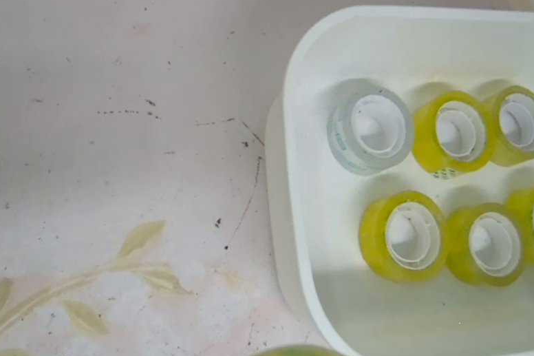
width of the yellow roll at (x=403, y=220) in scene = 0.049 m
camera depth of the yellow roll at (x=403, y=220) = 0.284 m
